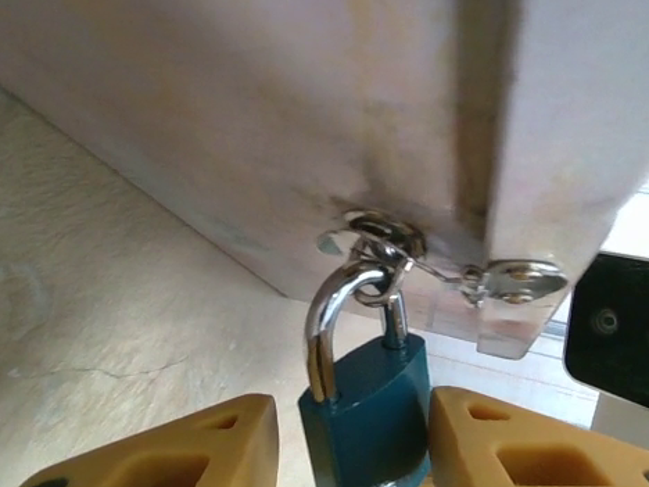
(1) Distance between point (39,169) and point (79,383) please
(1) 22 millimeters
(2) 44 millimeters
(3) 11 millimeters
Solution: 2
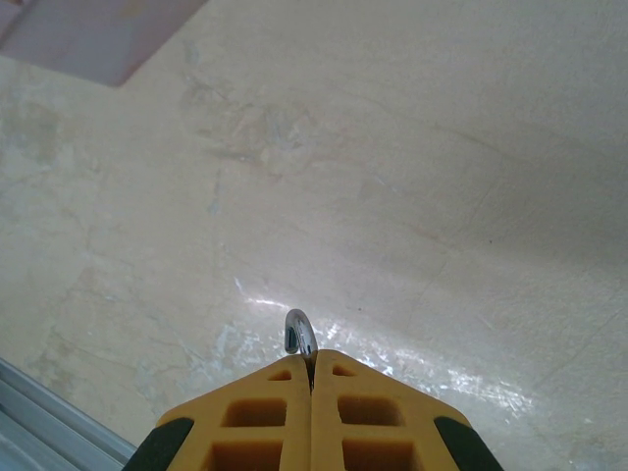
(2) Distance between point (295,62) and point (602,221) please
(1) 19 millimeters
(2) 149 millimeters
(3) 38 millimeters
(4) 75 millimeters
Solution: 2
